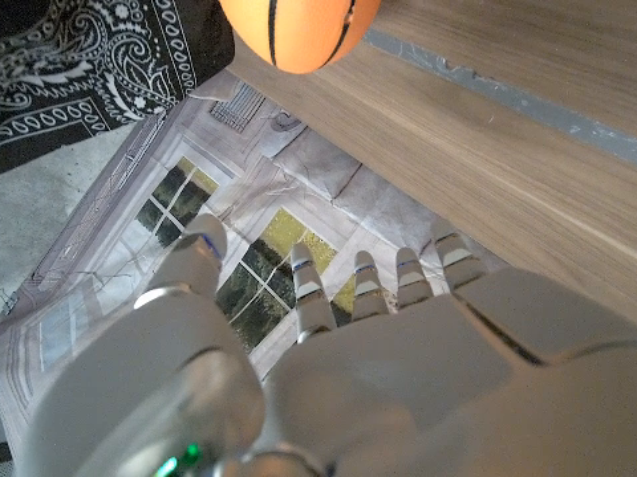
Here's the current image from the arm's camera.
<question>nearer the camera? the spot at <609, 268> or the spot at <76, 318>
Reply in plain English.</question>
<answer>The spot at <609, 268> is closer.</answer>
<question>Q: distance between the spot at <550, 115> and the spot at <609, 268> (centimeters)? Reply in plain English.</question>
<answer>Close to 17.4 cm.</answer>
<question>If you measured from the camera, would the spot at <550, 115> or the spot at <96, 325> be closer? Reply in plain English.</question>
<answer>The spot at <550, 115>.</answer>
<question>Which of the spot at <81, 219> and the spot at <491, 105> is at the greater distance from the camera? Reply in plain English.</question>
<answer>The spot at <81, 219> is the more distant one.</answer>
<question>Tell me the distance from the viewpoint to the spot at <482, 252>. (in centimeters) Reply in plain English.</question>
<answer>Looks like 44.6 cm.</answer>
